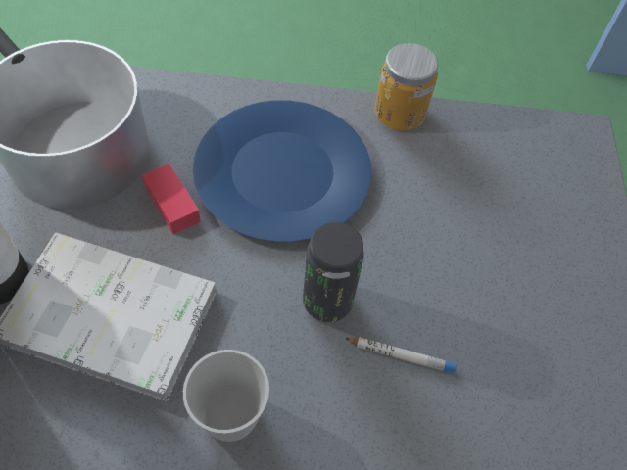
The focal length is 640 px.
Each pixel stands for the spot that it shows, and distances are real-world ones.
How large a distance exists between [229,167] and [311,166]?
115 mm

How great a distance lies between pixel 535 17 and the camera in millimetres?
2246

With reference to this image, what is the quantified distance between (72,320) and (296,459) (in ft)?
0.991

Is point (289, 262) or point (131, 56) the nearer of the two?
point (289, 262)

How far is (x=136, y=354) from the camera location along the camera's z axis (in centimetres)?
73.0

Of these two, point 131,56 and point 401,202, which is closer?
point 401,202

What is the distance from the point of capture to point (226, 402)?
729 millimetres

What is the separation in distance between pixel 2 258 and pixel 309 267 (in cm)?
35.0

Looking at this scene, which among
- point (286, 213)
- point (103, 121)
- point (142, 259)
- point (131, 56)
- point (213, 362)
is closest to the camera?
point (213, 362)

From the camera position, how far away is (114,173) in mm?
842

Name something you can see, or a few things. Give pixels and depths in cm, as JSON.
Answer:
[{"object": "block", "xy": [171, 199], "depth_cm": 84.5}, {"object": "marker", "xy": [404, 354], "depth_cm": 76.4}, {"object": "jar", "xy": [332, 271], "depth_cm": 68.6}, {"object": "pot", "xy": [68, 117], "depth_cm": 94.2}]

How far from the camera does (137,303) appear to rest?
2.509ft

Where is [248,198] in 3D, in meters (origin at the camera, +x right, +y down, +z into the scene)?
(-0.089, -0.050, 0.882)

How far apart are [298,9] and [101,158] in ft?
5.140

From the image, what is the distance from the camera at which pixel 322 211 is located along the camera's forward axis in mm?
869

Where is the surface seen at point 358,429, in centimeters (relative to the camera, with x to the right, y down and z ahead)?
(5.0, 21.9, 72.5)

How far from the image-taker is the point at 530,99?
203.0cm

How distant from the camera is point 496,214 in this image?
2.934ft
